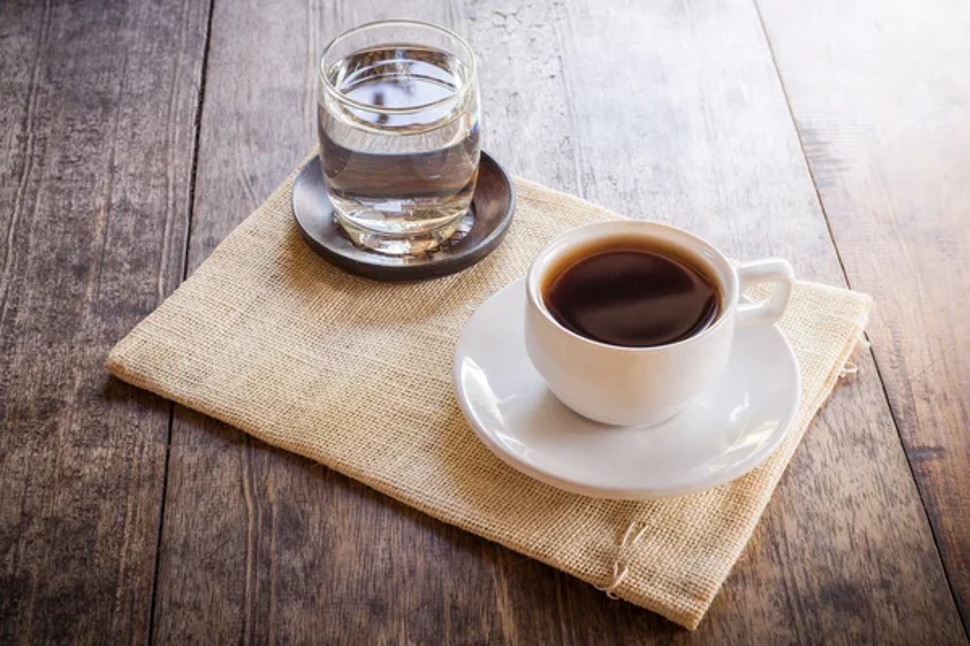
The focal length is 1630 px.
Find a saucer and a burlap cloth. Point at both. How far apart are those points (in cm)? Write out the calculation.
Saucer: pixel (621, 449), depth ≈ 65.9 cm
Burlap cloth: pixel (406, 404), depth ≈ 70.0 cm
Offset in the image plane ≈ 9.0 cm
Depth offset = 70.0 - 65.9 = 4.1 cm
Distance = √(offset in the image plane² + depth offset²) = √(9.0² + 4.1²) = 9.9 cm
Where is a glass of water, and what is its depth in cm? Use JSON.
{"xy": [400, 134], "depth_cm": 71.8}
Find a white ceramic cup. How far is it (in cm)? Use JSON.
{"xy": [645, 367], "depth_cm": 63.2}
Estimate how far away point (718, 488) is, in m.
0.662
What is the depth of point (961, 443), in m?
0.691
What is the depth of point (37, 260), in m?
0.772
